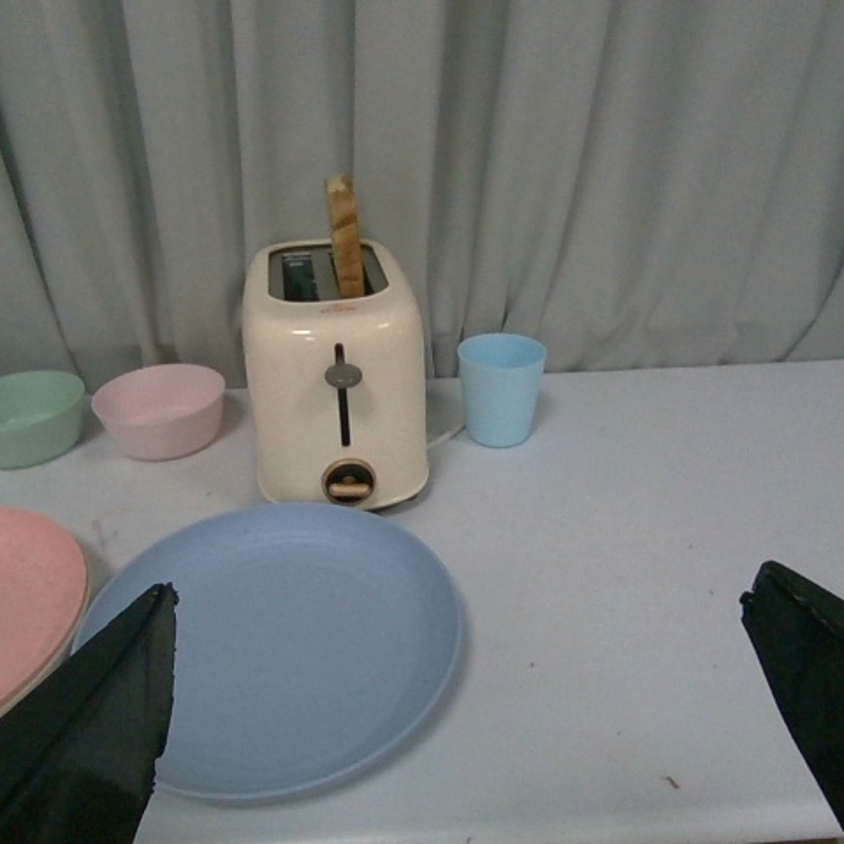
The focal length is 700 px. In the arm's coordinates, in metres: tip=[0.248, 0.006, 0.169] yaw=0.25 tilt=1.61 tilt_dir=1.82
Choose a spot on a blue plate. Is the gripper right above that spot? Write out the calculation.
Blue plate: at (319, 619)
Where the gripper would land: below the image
Offset right in the image ≈ -0.055 m
Offset up in the image ≈ 0.263 m
Image right, in the arm's axes = (cos(yaw), sin(yaw)) = (cos(0.25), sin(0.25)) = (0.969, 0.247)
Image up, in the arm's axes = (-sin(yaw), cos(yaw)) = (-0.247, 0.969)
Move = offset right · image right + offset up · image up = -0.055 · (0.969, 0.247) + 0.263 · (-0.247, 0.969) = (-0.118, 0.241) m
Target = tip + move = (0.248, 0.006) + (-0.118, 0.241) = (0.130, 0.247) m
Length of the move = √((-0.118)² + 0.241²) = 0.268 m
Lined up (within 0.02 m)? 0.268 ≥ 0.02, so no
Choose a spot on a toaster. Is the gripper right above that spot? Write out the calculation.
Toaster: at (334, 361)
Where the gripper would land: below the image
Offset right in the image ≈ -0.042 m
Offset up in the image ≈ 0.365 m
Image right, in the arm's axes = (cos(yaw), sin(yaw)) = (cos(0.25), sin(0.25)) = (0.969, 0.247)
Image up, in the arm's axes = (-sin(yaw), cos(yaw)) = (-0.247, 0.969)
Move = offset right · image right + offset up · image up = -0.042 · (0.969, 0.247) + 0.365 · (-0.247, 0.969) = (-0.131, 0.343) m
Target = tip + move = (0.248, 0.006) + (-0.131, 0.343) = (0.117, 0.349) m
Length of the move = √((-0.131)² + 0.343²) = 0.367 m
Lined up (within 0.02 m)? 0.367 ≥ 0.02, so no
